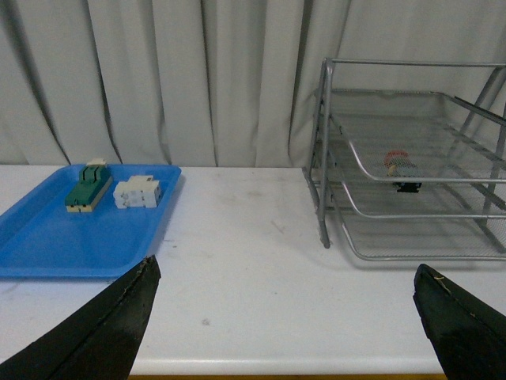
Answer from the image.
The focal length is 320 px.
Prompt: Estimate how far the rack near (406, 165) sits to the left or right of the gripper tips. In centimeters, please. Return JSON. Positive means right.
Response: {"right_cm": 21.3}

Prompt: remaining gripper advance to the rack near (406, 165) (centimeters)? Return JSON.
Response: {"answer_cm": 33.4}

